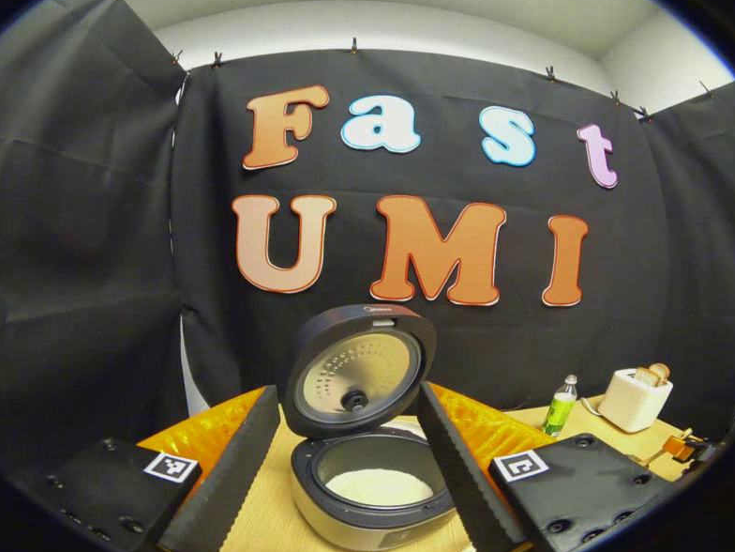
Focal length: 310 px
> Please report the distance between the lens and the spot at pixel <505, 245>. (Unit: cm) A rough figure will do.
78 centimetres
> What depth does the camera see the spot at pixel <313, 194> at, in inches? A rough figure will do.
31 inches
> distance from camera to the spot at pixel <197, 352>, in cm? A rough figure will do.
88 centimetres
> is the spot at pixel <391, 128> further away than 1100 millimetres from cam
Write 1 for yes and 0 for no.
0
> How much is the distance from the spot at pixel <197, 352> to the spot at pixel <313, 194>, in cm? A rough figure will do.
71 centimetres
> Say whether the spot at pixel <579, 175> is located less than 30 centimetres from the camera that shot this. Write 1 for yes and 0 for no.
0
